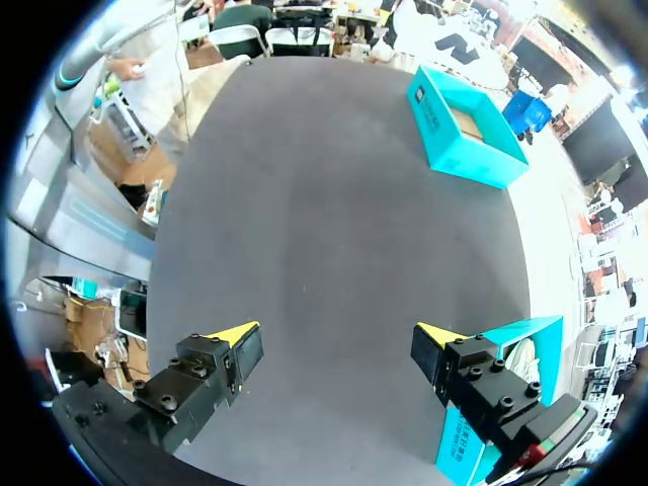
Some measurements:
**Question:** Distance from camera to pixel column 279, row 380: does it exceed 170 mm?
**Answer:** yes

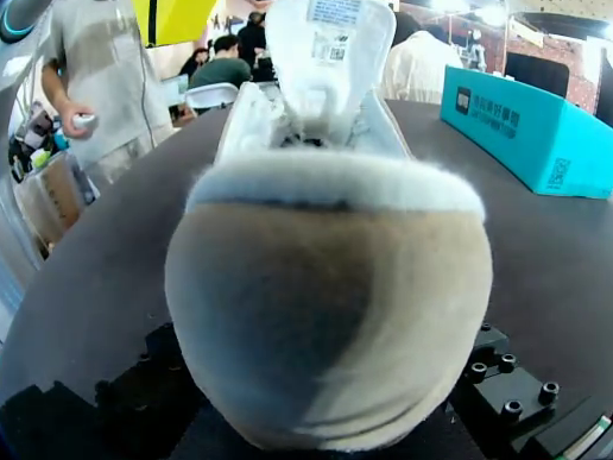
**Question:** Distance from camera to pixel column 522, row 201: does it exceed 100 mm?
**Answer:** yes

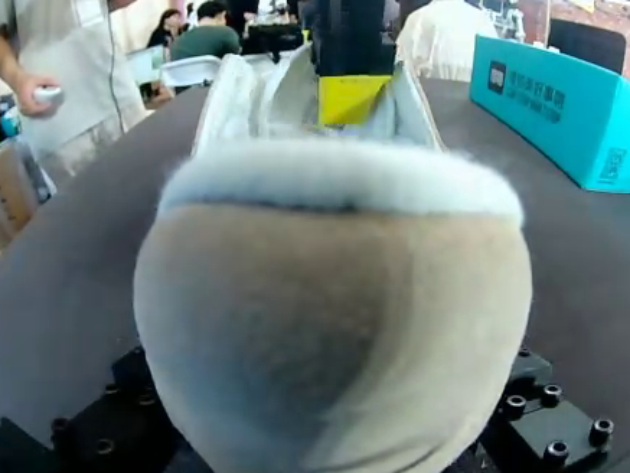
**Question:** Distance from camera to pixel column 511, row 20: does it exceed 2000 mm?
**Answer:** yes

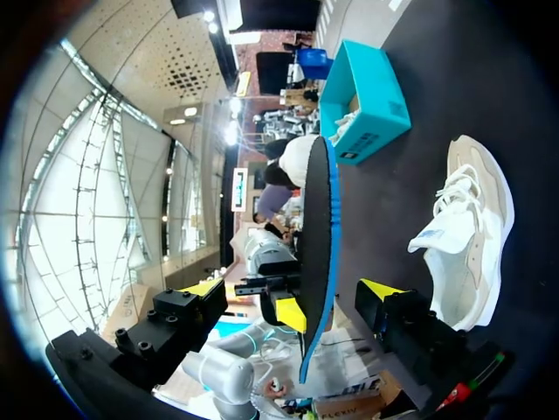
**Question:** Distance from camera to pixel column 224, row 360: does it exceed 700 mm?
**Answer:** no

